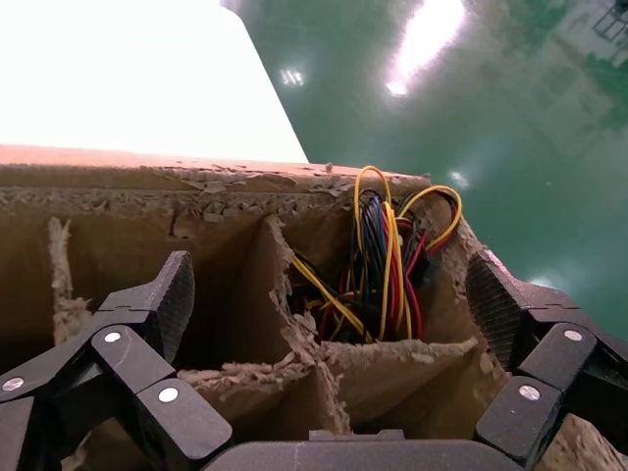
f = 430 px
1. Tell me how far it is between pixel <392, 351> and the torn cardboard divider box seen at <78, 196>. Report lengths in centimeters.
15.2 cm.
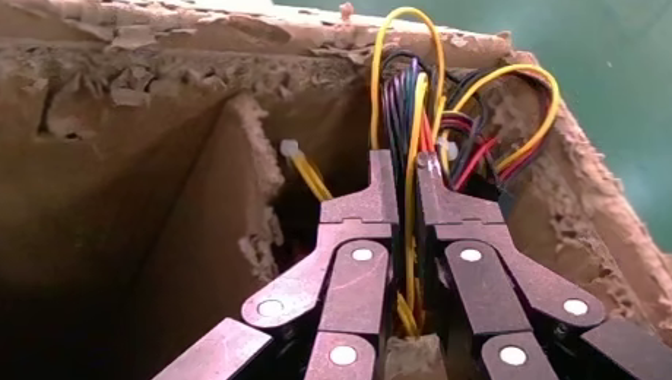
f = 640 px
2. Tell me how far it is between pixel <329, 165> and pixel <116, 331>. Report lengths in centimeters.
12.5 cm.
